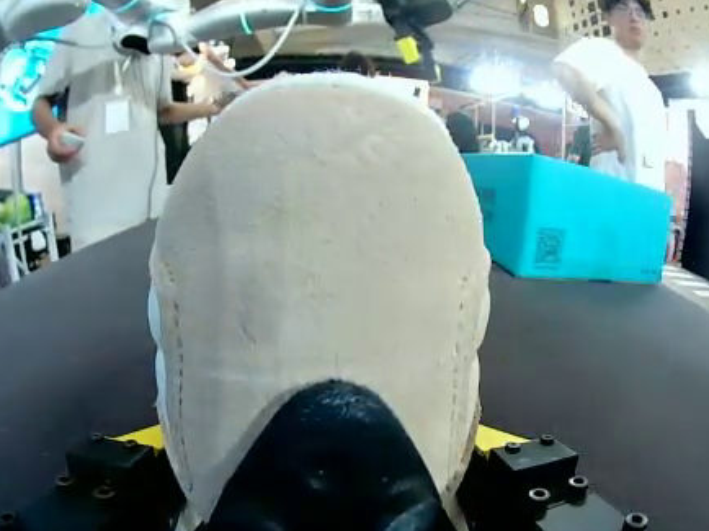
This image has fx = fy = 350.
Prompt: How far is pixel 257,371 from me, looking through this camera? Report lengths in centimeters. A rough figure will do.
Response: Maybe 6 centimetres.

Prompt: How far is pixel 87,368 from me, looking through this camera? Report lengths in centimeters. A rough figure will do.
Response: Maybe 16 centimetres.

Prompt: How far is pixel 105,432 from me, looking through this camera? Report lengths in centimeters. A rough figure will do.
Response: Maybe 11 centimetres.

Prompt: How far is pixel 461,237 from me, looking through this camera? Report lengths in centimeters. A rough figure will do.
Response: Maybe 7 centimetres.

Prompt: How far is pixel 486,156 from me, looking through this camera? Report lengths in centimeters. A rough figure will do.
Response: Maybe 44 centimetres.

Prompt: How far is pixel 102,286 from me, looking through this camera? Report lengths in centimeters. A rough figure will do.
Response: Maybe 29 centimetres.

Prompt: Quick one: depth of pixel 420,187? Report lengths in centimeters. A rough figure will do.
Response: Roughly 6 centimetres.

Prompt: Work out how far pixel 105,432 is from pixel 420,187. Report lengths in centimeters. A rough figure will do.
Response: That's roughly 16 centimetres.

